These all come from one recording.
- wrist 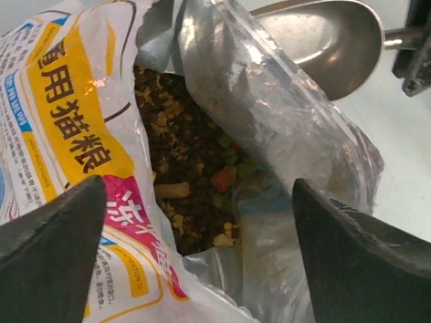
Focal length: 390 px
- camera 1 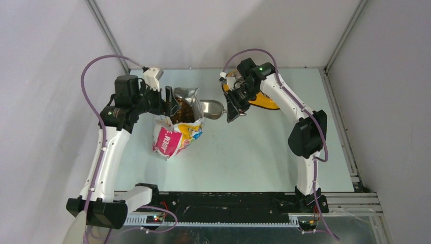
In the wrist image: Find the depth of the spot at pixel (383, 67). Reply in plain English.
I'd say 53.9 cm.
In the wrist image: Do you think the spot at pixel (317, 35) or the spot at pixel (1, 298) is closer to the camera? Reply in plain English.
The spot at pixel (1, 298) is the nearer one.
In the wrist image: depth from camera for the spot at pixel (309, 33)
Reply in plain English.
I'd estimate 28.2 cm.
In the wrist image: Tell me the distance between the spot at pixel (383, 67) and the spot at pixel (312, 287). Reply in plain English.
Roughly 48.8 cm in a straight line.
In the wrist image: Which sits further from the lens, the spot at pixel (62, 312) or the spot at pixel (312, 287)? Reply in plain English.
the spot at pixel (312, 287)
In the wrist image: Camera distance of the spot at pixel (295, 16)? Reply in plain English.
Approximately 27.0 cm.
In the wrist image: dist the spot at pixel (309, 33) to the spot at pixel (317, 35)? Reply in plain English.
Approximately 0.7 cm.
